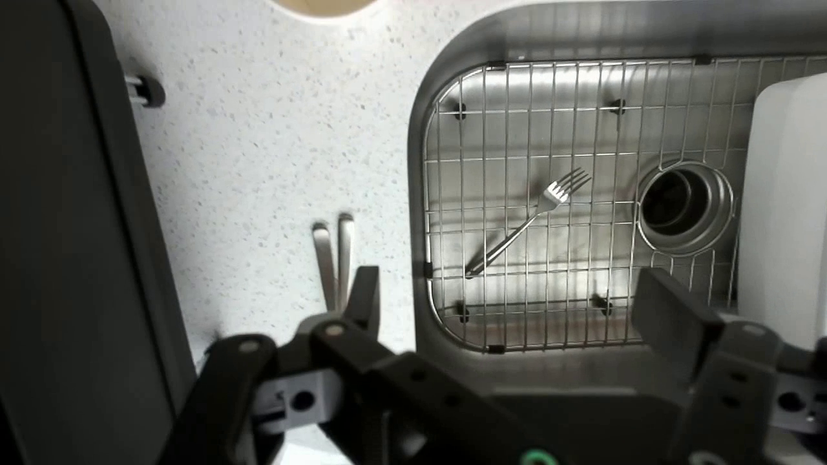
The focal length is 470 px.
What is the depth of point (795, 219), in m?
0.478
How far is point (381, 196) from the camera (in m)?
0.349
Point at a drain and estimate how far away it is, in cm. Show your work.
Location: (685, 207)
Edge pixels: (638, 208), (732, 208)
Size in pixels = 732 - 638 = 94 px
Real size ≈ 11.5 cm
Distance = focal length * real size / size in pixels = 470 * 11.5 / 94 = 57.5 cm
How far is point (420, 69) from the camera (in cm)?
32.9
